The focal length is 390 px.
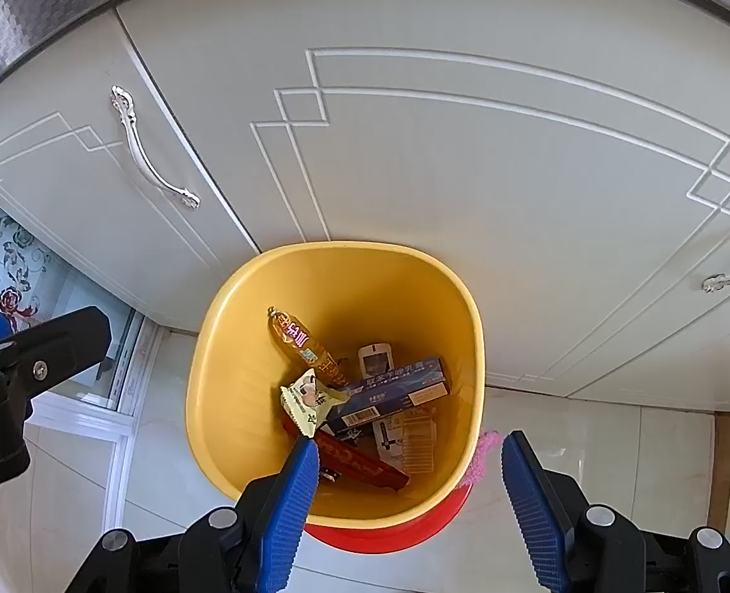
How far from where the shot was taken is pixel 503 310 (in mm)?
368

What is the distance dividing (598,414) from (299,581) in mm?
676

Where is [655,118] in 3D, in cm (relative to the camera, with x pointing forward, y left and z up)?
(13.1, -13.0, 8.9)

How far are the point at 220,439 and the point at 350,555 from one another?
499 mm

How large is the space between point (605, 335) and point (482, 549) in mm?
477

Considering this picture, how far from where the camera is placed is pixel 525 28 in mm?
121

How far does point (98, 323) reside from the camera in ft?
0.349

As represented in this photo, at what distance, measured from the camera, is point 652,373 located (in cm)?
43.5

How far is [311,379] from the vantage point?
383 mm

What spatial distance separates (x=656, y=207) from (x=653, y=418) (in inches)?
26.58

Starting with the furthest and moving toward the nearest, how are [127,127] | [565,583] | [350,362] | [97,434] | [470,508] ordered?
1. [97,434]
2. [470,508]
3. [350,362]
4. [127,127]
5. [565,583]

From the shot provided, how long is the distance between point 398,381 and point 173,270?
0.319 metres

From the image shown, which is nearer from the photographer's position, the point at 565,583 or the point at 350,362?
the point at 565,583

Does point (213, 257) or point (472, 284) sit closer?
point (472, 284)

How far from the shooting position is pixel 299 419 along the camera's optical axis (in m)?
0.364

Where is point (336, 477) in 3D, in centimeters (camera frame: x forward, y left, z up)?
(40.2, 3.5, -20.0)

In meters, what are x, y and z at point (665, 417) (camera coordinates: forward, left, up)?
(0.610, -0.623, -0.240)

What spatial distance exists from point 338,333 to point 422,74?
321 millimetres

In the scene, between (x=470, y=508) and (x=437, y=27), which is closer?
(x=437, y=27)

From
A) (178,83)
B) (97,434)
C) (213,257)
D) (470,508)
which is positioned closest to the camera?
(178,83)

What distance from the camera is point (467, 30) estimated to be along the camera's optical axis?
131mm

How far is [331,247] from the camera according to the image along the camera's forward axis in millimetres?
312

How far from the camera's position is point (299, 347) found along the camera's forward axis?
0.371 meters
